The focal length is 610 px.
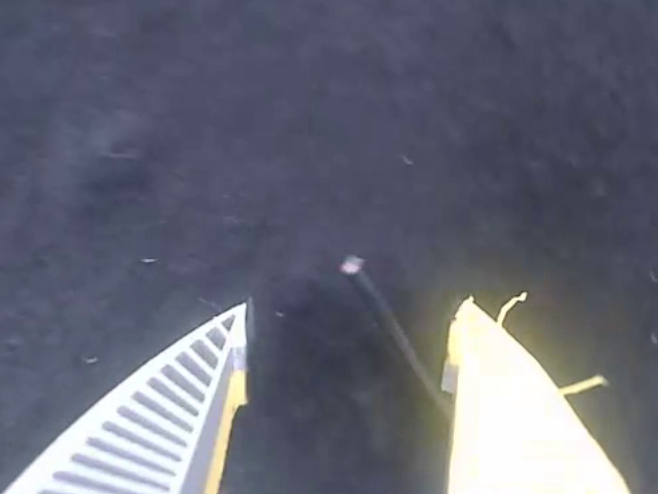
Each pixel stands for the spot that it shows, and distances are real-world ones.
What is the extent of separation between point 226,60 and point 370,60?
0.115 ft

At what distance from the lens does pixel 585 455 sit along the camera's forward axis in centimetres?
8.7

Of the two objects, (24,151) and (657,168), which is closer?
(24,151)

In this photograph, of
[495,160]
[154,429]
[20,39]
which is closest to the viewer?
[154,429]

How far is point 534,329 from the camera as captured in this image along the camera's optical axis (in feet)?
0.518

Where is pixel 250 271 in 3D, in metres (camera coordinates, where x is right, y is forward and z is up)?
(-0.019, 0.145, -0.006)

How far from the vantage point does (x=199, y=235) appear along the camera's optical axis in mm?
143

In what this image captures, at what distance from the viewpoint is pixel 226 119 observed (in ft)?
0.469

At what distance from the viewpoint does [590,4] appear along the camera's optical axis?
0.158 m

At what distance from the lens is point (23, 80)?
0.135 metres

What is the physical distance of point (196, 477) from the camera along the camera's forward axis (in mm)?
88

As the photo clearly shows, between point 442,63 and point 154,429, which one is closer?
point 154,429

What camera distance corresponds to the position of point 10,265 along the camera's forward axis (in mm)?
136

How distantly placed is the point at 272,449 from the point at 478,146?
9.0 centimetres

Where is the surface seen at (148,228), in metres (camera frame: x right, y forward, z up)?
(-0.042, 0.141, 0.004)

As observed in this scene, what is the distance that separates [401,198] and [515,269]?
0.035m

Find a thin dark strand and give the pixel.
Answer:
(403, 342)

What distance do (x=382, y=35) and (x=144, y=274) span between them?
0.081 m
